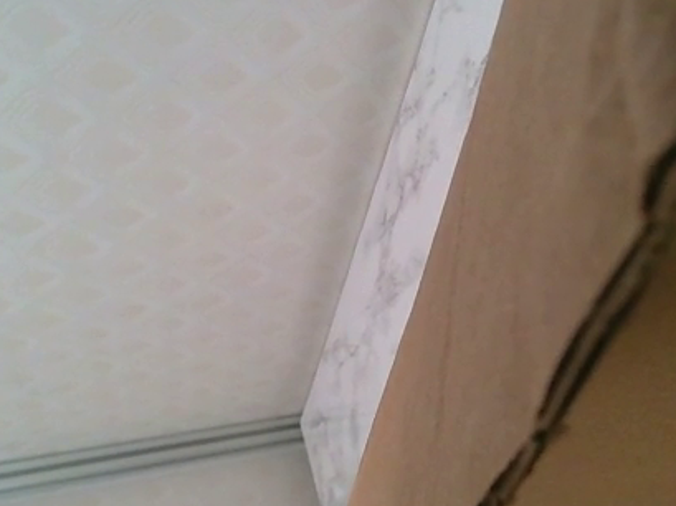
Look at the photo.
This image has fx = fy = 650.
the spot at [114, 143] depth estimate (inches):
18.6
the spot at [27, 233] z distance from camera (inches):
20.2
the spot at [131, 485] compared to the spot at [270, 133], nearer:
spot at [270, 133]
more remote of the spot at [61, 429] and the spot at [400, 4]:
spot at [61, 429]
camera range to the spot at [166, 443] (inches):
33.5
est. distance the spot at [400, 4] to the spot at [166, 443] (inches):
25.0
